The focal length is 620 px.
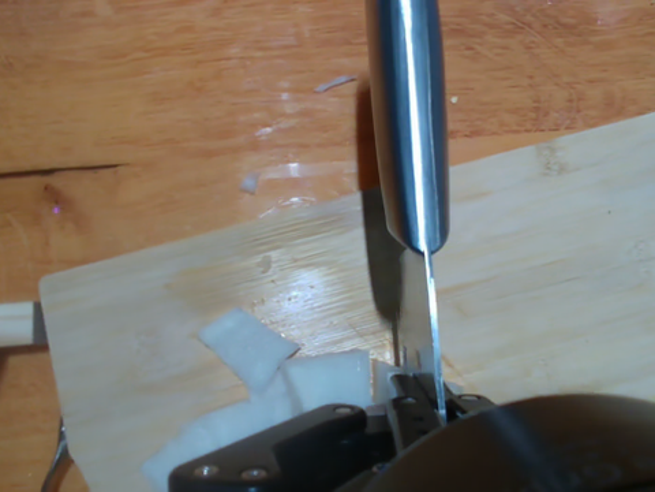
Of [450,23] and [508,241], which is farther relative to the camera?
[450,23]

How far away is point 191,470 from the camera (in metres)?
0.11

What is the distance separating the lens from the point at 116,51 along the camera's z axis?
316mm

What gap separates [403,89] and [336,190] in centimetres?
12.8

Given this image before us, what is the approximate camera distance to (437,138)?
7.01 inches

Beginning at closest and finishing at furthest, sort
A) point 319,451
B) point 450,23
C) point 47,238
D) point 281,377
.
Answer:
1. point 319,451
2. point 281,377
3. point 47,238
4. point 450,23

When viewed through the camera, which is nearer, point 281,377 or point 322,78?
point 281,377

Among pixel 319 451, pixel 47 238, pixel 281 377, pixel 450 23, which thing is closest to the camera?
pixel 319 451

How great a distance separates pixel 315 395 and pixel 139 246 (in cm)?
11.2

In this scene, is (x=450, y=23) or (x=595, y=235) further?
(x=450, y=23)

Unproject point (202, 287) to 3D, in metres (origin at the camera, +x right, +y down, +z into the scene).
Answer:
(-0.057, 0.019, 0.278)

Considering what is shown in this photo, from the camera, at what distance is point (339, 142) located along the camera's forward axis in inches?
12.08

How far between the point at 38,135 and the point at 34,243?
55 millimetres

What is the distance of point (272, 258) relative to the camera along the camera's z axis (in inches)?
11.08

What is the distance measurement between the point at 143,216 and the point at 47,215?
0.05 m

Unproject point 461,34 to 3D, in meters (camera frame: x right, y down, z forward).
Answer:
(0.068, -0.107, 0.317)

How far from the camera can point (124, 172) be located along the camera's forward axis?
0.996ft

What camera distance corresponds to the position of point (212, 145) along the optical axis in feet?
1.00

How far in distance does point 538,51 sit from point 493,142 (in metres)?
0.05

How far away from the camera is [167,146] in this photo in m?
0.31

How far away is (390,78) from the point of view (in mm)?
178

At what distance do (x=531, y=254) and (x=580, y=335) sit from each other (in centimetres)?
4.1

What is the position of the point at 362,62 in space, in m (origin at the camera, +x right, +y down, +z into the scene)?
(0.018, -0.093, 0.315)
